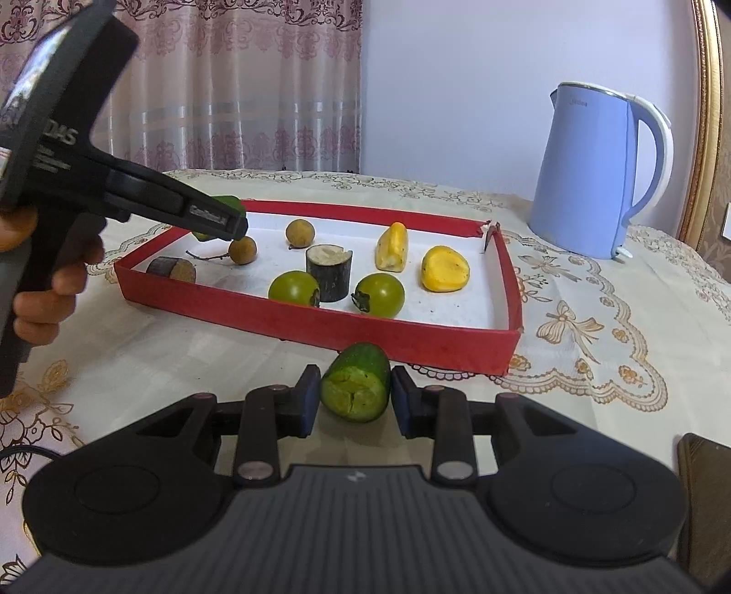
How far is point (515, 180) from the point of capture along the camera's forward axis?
3.316 ft

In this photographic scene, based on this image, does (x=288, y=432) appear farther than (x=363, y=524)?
Yes

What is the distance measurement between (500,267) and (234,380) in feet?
0.734

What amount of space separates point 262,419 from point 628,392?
23.3 centimetres

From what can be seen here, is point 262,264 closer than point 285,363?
No

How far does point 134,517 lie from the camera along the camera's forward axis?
0.037 m

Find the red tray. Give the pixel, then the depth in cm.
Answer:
(320, 320), 19.6 cm

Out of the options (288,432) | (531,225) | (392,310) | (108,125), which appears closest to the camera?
(288,432)

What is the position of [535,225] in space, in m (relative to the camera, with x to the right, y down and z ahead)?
(0.253, -0.092, 0.429)

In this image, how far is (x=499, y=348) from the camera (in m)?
0.179

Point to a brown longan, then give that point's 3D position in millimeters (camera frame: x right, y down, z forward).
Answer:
[242,249], at (-102, -37, 293)

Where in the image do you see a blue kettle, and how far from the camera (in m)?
[594, 169], 0.331 m

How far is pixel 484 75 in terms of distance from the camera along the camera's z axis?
0.909 metres

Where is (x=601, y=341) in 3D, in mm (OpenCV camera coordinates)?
(196, 40, 219)

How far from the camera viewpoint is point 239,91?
0.912m

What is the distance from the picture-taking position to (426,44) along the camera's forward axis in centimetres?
97.3

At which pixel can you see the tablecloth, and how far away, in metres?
(160, 357), 0.194 metres

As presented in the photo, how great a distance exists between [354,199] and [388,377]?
402 millimetres

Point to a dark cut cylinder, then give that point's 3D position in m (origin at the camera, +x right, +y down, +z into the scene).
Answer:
[329, 272], at (-0.019, -0.013, 0.243)

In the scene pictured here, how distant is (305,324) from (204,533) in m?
0.165

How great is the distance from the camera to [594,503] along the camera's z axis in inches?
1.53

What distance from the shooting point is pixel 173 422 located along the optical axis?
7.3 centimetres
